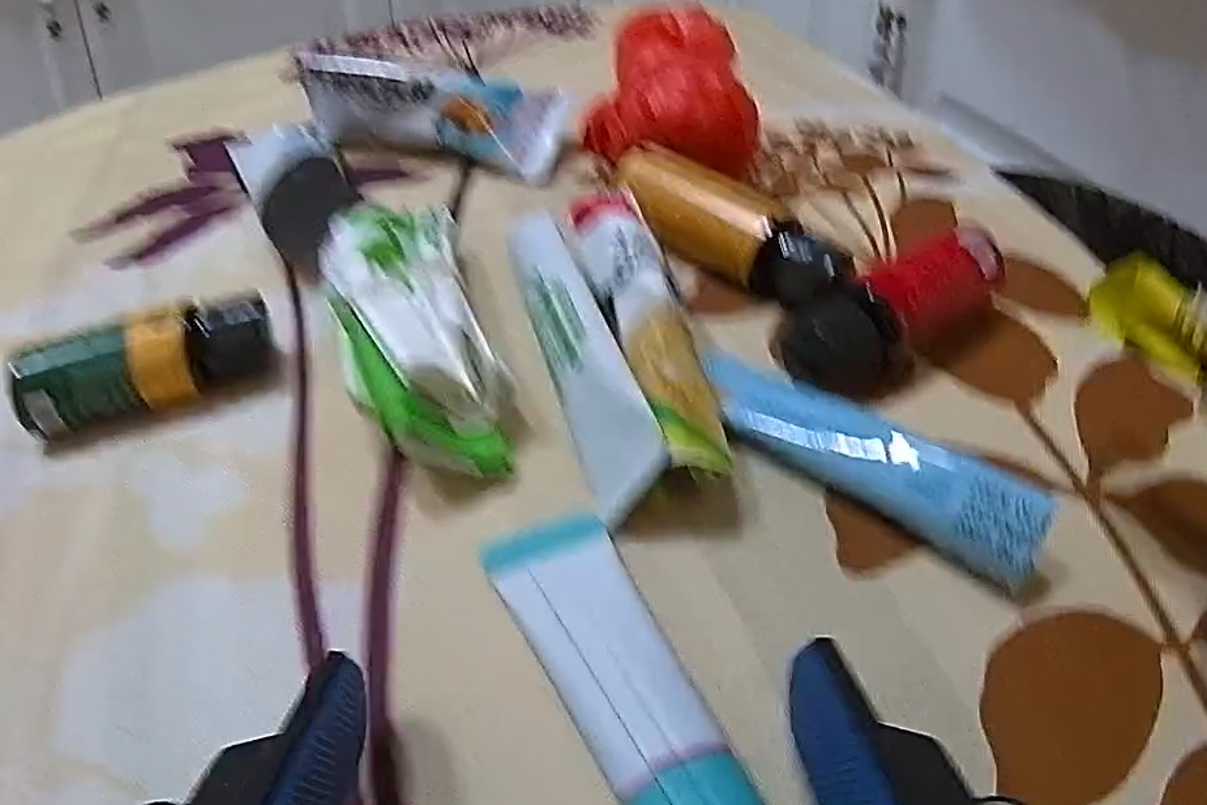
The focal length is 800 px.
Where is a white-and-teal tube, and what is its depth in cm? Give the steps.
Location: (645, 724)
Edge pixels: (603, 772), (710, 711)
Apparent size = √((710 − 603)² + (772 − 711)²) = 123 px
True size ≈ 1.9 cm
Depth = focal length × true size / apparent size = 800 × 1.9 / 123 = 12.4 cm
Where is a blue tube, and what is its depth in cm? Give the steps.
Location: (880, 470)
Edge pixels: (852, 502), (894, 423)
Apparent size = √((894 − 852)² + (502 − 423)²) = 89 px
True size ≈ 1.7 cm
Depth = focal length × true size / apparent size = 800 × 1.7 / 89 = 15.3 cm
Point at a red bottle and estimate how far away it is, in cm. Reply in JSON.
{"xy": [932, 274], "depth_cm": 17.8}
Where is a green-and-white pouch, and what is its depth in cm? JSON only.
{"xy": [423, 339], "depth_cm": 15.6}
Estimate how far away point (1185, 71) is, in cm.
39.2
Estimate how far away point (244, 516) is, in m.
0.16
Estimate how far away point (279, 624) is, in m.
0.14
